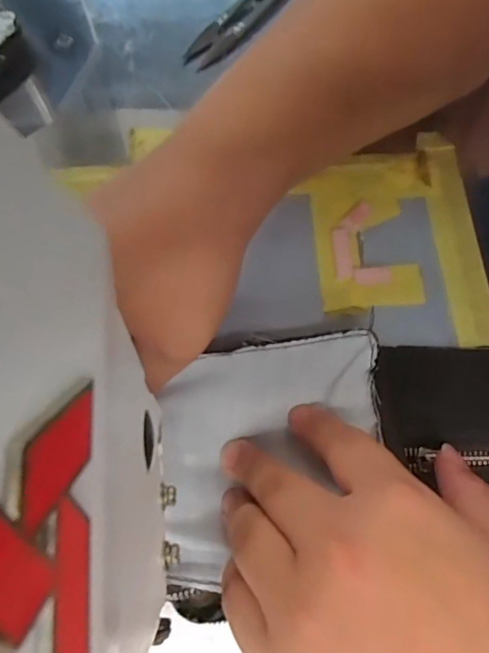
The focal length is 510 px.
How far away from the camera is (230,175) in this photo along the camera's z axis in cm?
21.2

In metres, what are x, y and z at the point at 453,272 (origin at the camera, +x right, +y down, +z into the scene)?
(0.124, -0.032, 0.290)

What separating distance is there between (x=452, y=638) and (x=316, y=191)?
234 millimetres

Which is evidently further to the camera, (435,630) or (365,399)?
(365,399)

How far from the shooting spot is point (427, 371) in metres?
0.268

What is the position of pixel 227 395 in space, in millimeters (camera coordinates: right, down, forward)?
(-8, 34, 258)

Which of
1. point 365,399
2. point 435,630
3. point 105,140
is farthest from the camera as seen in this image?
point 105,140

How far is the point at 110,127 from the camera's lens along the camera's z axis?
0.324 meters

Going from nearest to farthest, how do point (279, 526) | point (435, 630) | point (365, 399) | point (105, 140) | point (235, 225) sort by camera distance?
point (435, 630) < point (279, 526) < point (235, 225) < point (365, 399) < point (105, 140)

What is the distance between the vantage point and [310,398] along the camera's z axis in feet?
0.852

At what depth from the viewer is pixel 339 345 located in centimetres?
25.7

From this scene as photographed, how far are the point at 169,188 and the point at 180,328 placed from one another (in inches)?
2.26

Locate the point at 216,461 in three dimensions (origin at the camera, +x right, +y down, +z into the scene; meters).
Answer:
(-0.013, 0.066, 0.255)

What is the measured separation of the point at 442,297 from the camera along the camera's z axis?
0.286 meters

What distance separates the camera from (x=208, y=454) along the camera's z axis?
0.254 m

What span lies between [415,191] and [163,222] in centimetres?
18.0

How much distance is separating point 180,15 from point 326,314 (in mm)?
246

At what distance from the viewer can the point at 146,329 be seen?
0.701 feet

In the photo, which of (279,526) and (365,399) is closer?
(279,526)

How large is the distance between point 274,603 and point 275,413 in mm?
99

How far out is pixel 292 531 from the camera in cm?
18.3

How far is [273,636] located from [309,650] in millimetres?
15

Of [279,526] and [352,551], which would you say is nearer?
[352,551]
